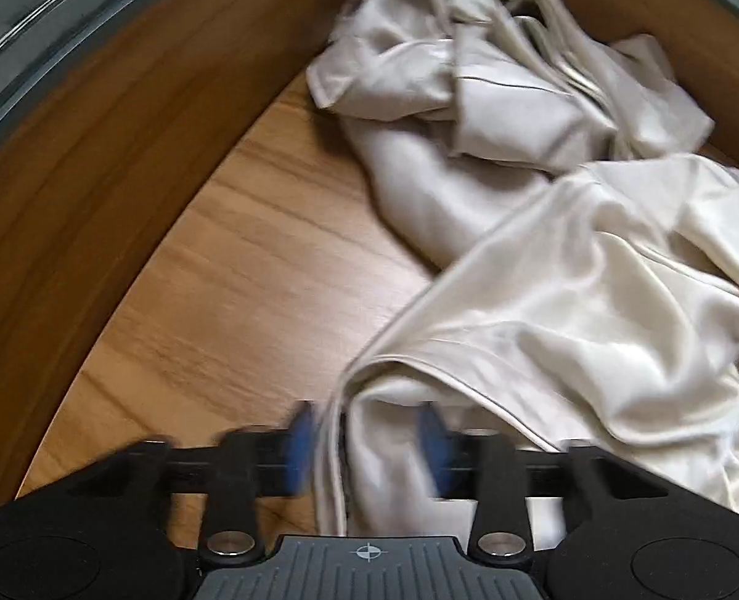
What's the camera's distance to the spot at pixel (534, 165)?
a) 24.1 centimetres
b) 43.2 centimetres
a)
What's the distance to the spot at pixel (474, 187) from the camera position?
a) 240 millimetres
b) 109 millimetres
a)
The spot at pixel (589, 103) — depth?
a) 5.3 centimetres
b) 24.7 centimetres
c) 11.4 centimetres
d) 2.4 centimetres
b)
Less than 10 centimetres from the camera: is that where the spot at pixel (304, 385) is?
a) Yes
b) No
b)
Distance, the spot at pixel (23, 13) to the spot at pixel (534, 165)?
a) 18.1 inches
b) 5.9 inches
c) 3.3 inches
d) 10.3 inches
d)
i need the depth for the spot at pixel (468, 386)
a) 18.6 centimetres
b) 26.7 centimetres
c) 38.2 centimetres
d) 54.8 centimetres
a)
